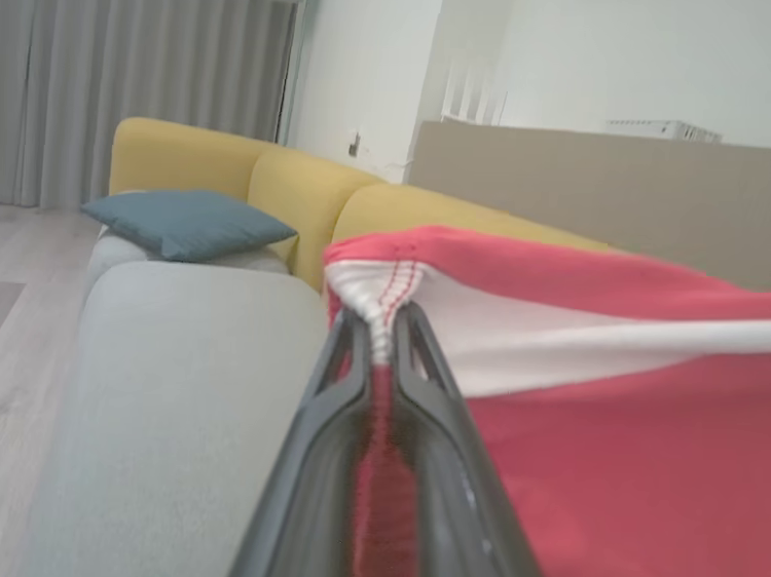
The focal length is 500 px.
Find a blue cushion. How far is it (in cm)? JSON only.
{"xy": [188, 222], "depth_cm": 145.3}
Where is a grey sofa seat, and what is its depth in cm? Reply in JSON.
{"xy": [183, 395], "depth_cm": 70.6}
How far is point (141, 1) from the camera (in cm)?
296.9
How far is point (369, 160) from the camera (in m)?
2.060
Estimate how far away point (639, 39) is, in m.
1.287
